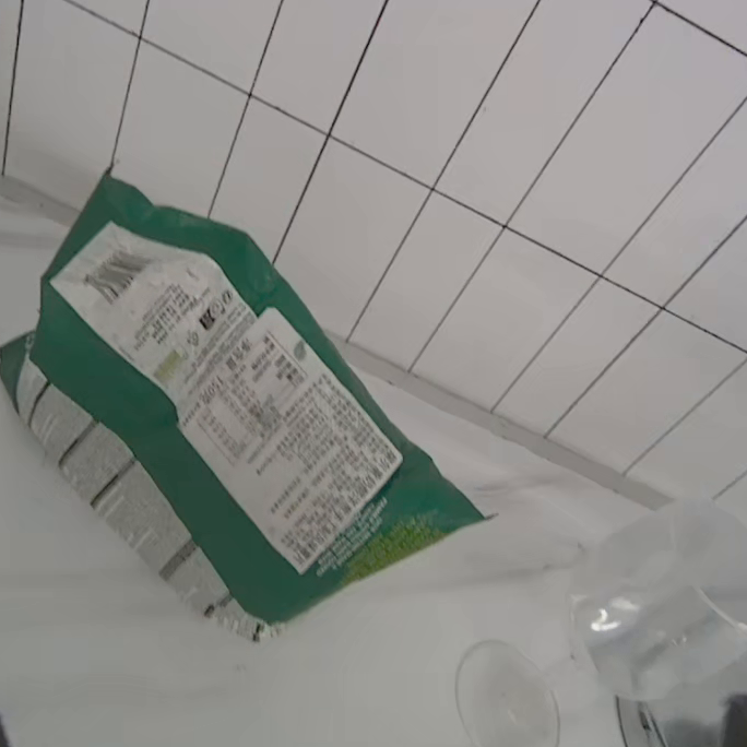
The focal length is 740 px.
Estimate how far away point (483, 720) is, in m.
0.415
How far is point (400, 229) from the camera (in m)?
0.526
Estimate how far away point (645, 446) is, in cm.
58.9
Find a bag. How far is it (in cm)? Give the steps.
Position in the image: (200, 412)
Opposite edges: (62, 243), (346, 583)
Size in the image = sqrt((346 - 62)**2 + (583 - 243)**2) = 443 px
Actual size ~ 19.8 cm
Distance = focal length * actual size / size in the image = 740 * 19.8 / 443 = 33.1 cm
